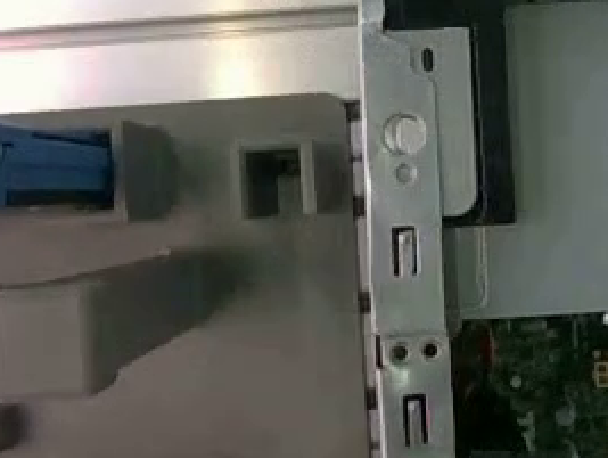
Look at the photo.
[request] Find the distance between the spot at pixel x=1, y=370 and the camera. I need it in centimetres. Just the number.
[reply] 24.8
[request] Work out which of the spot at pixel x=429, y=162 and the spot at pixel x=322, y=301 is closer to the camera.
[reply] spot at pixel x=429, y=162
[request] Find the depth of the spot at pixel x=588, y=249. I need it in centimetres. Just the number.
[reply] 21.2
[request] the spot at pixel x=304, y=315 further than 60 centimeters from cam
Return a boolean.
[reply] False
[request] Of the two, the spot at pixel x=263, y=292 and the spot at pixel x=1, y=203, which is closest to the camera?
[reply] spot at pixel x=1, y=203
